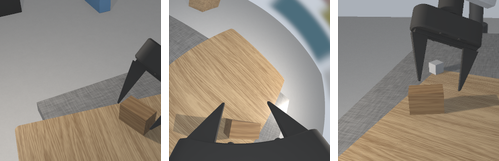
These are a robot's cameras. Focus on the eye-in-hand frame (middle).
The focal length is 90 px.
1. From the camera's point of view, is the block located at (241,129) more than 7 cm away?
Yes.
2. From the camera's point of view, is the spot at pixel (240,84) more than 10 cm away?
Yes.
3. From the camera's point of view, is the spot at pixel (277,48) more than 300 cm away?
No.
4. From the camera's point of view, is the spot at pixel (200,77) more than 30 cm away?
No.
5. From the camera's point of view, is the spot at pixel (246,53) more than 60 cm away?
No.
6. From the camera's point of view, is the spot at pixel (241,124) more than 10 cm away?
Yes.
